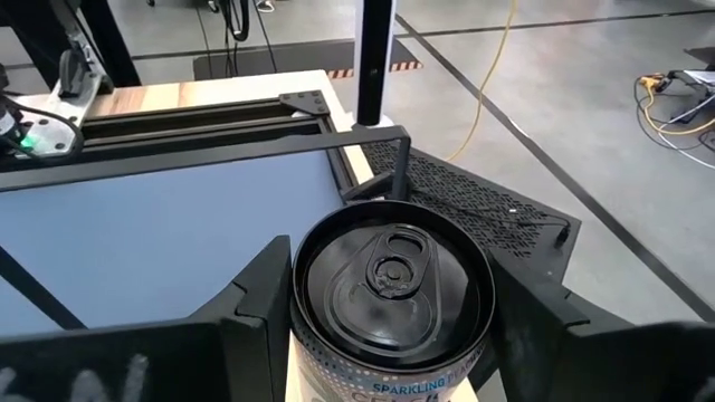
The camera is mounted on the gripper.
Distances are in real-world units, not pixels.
Could you work out the distance between the point at (546, 61) and the point at (562, 106)? A rough figure will do. Tell me briefly.
Best guess: 64 cm.

If I'm looking through this camera, how far away is the point at (565, 166)? A rough figure will do. Tell me briefly.
Approximately 176 cm.

Looking at this photo, what's the depth of the point at (562, 106)? A rough figure will do. Answer in a sentence.
It's roughly 217 cm from the lens.

In terms of distance to the camera, which is greater: the point at (546, 61) or the point at (516, 132)? Answer in a sentence.
The point at (546, 61) is more distant.

